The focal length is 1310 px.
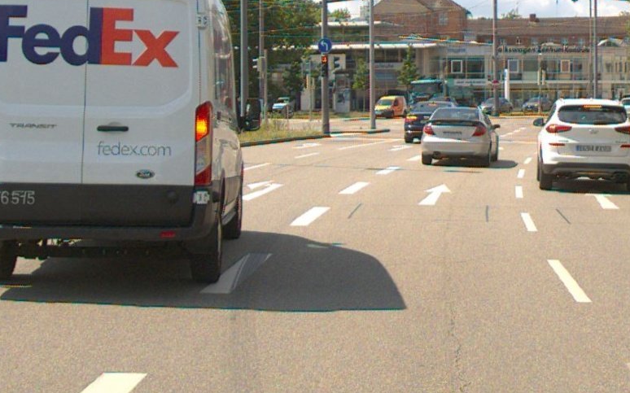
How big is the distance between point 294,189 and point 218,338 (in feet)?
47.6

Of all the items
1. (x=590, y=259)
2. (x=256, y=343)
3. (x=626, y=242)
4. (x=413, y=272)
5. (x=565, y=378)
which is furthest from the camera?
(x=626, y=242)

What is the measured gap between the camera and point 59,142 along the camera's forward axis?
9925 mm

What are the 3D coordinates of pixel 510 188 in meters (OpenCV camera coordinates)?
(3.59, -0.14, 24.00)

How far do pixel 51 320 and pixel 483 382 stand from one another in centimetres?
338

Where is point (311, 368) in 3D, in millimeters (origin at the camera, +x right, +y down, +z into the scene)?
(-16, 948, 7737)

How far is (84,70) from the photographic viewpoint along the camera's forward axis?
991 cm

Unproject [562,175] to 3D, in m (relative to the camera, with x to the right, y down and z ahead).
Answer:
(4.55, -0.37, 23.98)

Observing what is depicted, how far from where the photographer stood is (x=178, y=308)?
9.90 meters

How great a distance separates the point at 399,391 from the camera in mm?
7192

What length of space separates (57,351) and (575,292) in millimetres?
4640

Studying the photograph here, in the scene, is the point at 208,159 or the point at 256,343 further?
the point at 208,159

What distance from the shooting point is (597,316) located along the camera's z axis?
968cm

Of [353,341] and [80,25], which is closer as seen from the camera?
[353,341]

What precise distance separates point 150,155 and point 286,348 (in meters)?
2.22

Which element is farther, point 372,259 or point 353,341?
point 372,259

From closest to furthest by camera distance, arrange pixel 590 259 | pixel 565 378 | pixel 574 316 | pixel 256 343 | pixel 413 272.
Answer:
pixel 565 378 < pixel 256 343 < pixel 574 316 < pixel 413 272 < pixel 590 259

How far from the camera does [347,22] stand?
53.4 meters

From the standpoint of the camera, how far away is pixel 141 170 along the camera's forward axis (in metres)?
9.90

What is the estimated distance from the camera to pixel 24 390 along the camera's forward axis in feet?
23.7

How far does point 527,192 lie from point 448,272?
11.3m

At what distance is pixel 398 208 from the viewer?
1920 cm

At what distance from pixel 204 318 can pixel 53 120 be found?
1.82 m
